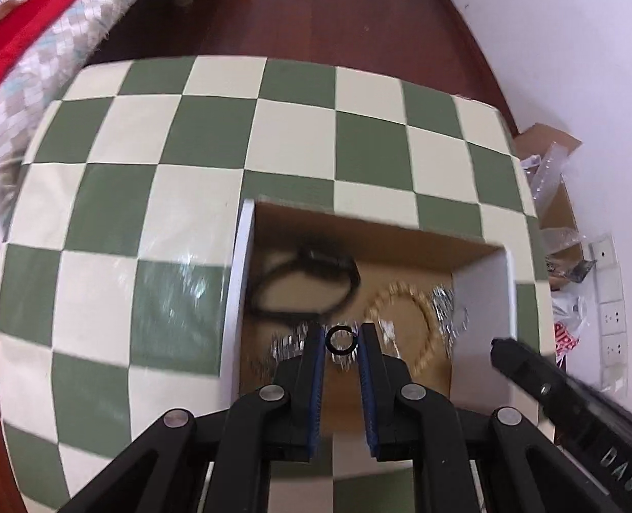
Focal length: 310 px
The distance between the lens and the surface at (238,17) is 88.9 centimetres.
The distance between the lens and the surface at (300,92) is 27.9 centimetres.
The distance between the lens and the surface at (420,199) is 27.4 centimetres.
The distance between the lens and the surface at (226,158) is 24.6 centimetres.
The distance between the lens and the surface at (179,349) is 20.2 centimetres.
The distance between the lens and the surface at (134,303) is 20.2 centimetres.
